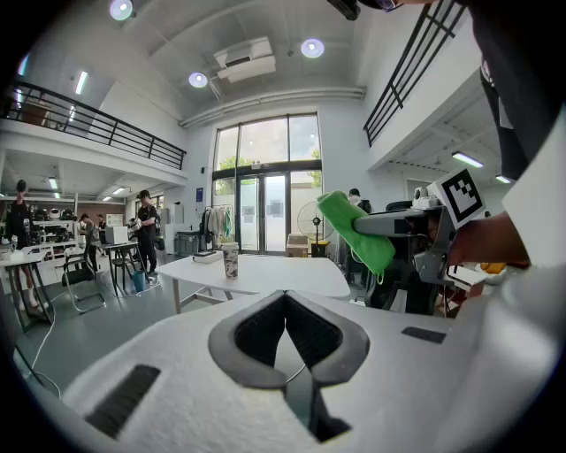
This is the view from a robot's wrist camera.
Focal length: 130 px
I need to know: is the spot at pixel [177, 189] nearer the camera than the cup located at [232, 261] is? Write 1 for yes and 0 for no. 0
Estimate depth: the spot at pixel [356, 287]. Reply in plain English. From where the picture was taken, the spot at pixel [356, 287] is about 7.6 ft away.
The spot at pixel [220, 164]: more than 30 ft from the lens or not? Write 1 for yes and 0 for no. 0
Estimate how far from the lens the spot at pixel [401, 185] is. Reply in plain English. From the lens, the spot at pixel [401, 185] is about 9.4 ft away.
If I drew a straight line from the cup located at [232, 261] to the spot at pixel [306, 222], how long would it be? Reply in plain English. The 3D distance between the cup located at [232, 261] and the spot at pixel [306, 222] comes to 9.9 ft.
